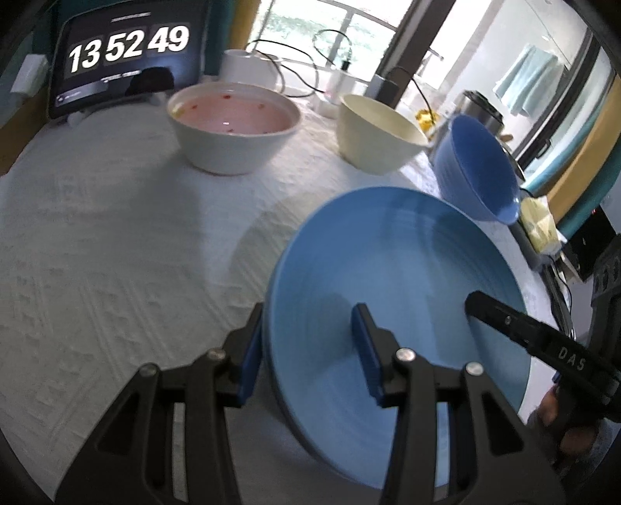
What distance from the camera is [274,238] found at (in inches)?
6.79

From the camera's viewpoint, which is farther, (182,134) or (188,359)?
(182,134)

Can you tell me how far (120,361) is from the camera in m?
0.09

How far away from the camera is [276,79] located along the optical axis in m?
0.29

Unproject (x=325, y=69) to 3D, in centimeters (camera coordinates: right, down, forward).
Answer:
(13.7, -147.6, 152.9)

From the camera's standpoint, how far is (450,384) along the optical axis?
6.3 cm

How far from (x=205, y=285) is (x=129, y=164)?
14.5cm

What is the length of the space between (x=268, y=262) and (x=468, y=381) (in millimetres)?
135

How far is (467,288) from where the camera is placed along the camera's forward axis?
0.15 meters

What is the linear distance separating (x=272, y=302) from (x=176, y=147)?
0.19m

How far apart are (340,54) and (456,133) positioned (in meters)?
1.82

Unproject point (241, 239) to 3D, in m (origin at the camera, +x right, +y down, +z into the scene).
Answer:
(-0.047, -0.008, 0.162)

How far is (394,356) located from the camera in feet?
0.24

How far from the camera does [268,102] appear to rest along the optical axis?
20.7cm

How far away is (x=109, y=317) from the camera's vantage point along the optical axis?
99mm

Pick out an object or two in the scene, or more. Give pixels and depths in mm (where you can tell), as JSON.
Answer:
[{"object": "cream bowl", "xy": [377, 136], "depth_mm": 214}, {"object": "tablet clock", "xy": [124, 58]}, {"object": "wide blue plate", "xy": [396, 253], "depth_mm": 153}]

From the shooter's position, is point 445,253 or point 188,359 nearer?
point 188,359

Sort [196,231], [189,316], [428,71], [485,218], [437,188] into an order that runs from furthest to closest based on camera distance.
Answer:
[428,71]
[437,188]
[485,218]
[196,231]
[189,316]
